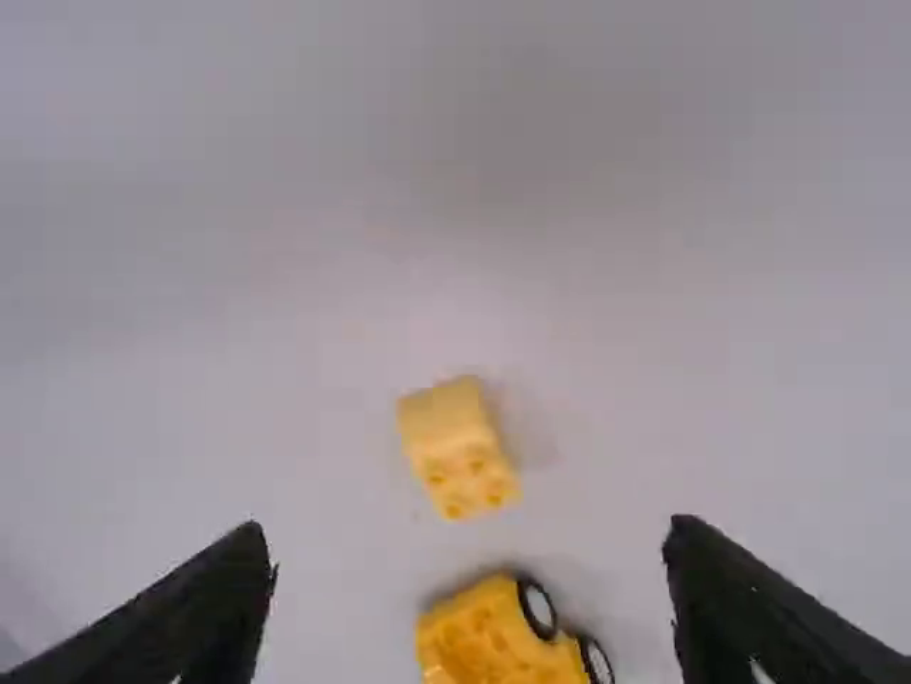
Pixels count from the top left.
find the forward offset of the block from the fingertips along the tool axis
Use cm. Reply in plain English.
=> Roughly 9.4 cm ahead of the tips.
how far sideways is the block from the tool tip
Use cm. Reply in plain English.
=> For the block: 0.4 cm to the left.
